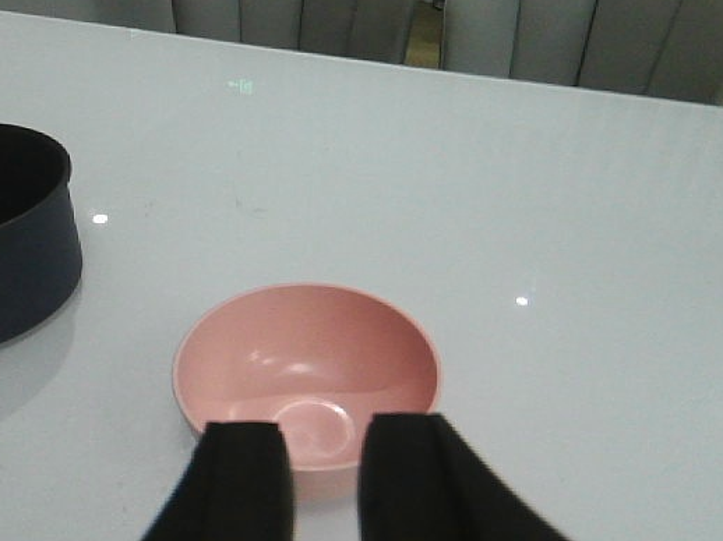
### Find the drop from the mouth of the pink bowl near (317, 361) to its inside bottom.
53 millimetres

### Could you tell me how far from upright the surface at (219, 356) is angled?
26°

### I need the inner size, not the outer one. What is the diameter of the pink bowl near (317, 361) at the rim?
123 millimetres

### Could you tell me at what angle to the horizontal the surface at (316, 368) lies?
42°

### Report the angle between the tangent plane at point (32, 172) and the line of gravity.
4°

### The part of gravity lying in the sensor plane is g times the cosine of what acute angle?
35°

